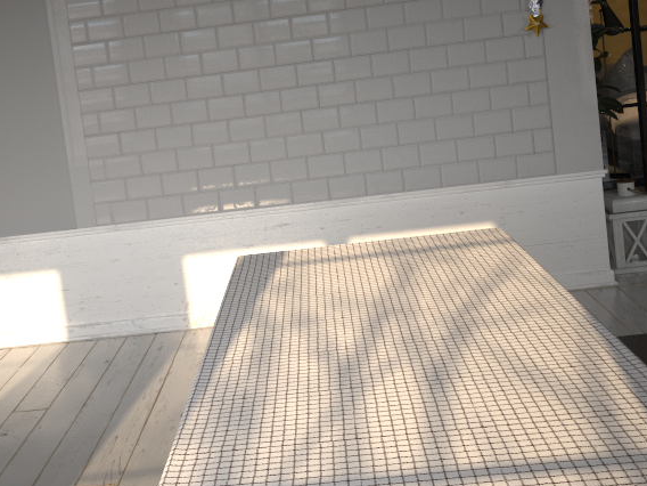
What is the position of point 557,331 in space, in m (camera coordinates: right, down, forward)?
(0.46, 0.17, 2.05)

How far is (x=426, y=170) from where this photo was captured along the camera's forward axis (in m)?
5.20

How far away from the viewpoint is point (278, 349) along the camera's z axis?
2.12 meters

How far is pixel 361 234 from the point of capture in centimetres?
529

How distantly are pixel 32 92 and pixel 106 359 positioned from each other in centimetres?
144

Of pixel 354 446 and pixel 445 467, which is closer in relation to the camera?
pixel 445 467

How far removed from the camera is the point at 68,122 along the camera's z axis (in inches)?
202

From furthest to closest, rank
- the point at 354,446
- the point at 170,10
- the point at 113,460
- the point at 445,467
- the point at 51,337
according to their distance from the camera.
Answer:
the point at 51,337
the point at 170,10
the point at 113,460
the point at 354,446
the point at 445,467

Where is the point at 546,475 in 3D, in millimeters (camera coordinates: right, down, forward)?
(298, 310, 1429)

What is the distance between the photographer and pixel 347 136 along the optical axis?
516cm

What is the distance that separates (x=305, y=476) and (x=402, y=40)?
3848 millimetres

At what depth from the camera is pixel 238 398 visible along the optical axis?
1846 millimetres

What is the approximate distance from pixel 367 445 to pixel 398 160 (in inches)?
145

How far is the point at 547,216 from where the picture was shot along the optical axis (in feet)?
17.3

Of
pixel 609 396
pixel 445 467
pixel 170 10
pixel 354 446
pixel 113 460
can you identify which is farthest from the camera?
pixel 170 10

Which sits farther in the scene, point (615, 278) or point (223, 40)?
point (615, 278)

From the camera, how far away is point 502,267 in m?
2.61

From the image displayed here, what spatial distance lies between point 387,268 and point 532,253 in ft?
8.97

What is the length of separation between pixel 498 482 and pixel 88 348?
403 cm

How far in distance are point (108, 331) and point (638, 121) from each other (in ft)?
15.2

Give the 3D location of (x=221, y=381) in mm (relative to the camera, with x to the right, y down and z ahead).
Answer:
(-196, 264, 1950)

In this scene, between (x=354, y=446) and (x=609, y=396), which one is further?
(x=609, y=396)

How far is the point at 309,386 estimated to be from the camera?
187cm
